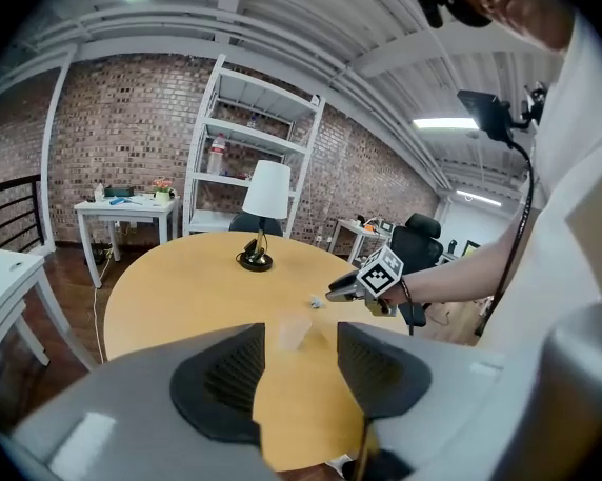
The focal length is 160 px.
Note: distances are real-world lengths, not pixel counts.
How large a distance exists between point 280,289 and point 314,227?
7.182 ft

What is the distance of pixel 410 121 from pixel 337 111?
1.566 m

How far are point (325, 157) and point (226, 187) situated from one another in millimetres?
1474

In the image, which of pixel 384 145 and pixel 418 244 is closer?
pixel 418 244

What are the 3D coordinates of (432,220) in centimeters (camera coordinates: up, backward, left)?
(20.2, -124.3, -123.4)

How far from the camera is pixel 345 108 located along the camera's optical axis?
2044 mm

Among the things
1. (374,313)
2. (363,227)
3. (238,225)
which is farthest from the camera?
(363,227)

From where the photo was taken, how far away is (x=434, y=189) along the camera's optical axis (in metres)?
4.281

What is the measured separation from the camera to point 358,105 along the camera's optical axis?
82.72 inches

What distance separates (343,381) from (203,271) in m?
0.516

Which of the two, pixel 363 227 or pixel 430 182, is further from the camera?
pixel 430 182

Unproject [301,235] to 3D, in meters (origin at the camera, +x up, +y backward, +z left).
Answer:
(0.087, -2.583, -0.008)

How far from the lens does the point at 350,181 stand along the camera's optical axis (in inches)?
103.65

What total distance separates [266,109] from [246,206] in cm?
174.6

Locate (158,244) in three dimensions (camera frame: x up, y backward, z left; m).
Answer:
(-0.034, -1.622, 1.802)

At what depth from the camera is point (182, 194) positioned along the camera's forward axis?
1583 millimetres

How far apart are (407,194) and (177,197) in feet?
15.319

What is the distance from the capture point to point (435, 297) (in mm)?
277

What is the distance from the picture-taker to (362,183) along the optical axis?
2769 millimetres

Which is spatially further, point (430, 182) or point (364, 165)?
point (430, 182)

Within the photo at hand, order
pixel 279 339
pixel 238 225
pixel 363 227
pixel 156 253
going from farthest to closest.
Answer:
pixel 363 227 → pixel 238 225 → pixel 156 253 → pixel 279 339

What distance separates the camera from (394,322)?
1.522 ft

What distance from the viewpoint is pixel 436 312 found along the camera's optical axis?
199.2 centimetres
